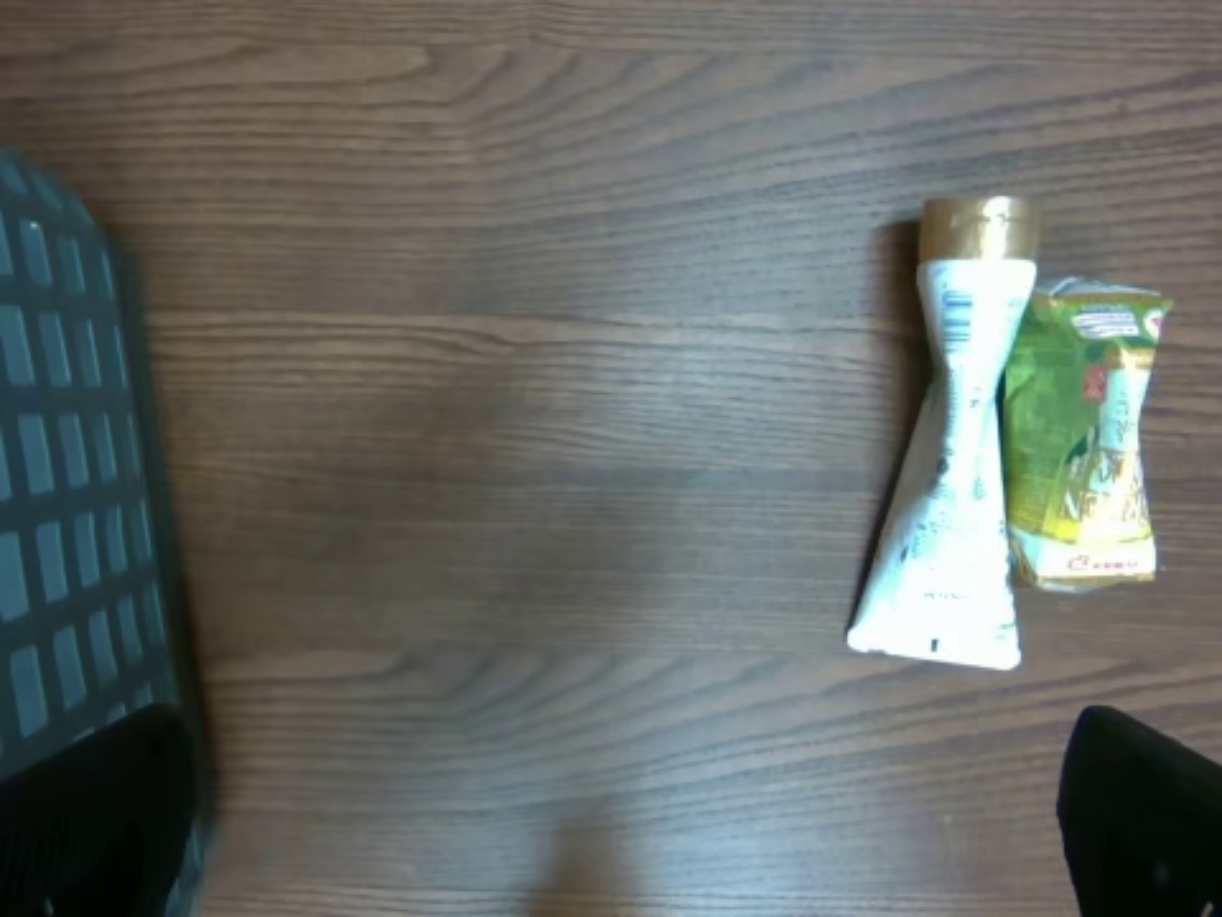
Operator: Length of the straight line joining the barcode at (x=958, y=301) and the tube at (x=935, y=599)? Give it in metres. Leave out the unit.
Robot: 0.134
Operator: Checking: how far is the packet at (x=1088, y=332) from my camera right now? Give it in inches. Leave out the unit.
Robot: 13.2
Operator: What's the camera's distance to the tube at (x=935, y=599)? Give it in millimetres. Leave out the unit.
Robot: 376
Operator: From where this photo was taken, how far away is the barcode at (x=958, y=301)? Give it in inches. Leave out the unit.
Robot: 13.3
